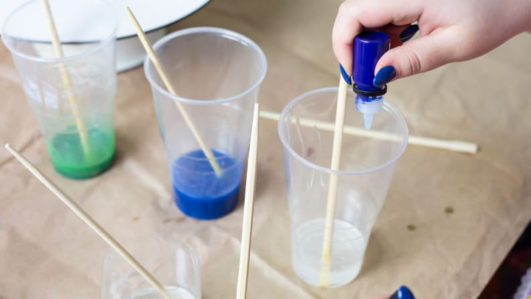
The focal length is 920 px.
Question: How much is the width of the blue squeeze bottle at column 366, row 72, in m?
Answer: 0.022 meters

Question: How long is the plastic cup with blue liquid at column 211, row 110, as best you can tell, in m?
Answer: 0.141 meters

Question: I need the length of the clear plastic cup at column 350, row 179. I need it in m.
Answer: 0.136 meters

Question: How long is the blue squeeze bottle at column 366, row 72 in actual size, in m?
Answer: 0.058 meters

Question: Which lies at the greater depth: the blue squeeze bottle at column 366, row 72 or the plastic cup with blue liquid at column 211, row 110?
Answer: the plastic cup with blue liquid

